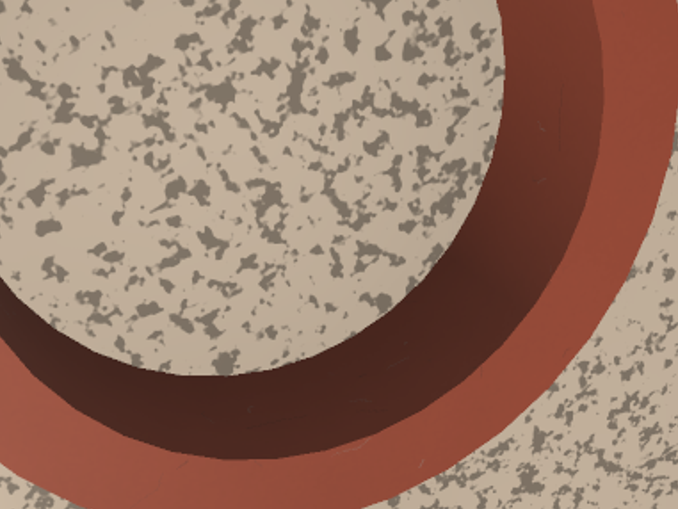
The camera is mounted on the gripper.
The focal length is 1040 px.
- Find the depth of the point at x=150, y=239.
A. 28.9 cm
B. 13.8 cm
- B. 13.8 cm
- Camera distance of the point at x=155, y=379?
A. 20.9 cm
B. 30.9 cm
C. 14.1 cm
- C. 14.1 cm
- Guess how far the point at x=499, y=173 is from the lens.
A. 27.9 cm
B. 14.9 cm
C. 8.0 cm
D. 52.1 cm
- B. 14.9 cm
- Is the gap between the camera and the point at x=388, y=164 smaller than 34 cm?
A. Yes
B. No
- A. Yes
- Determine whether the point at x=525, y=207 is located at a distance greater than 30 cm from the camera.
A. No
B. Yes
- A. No
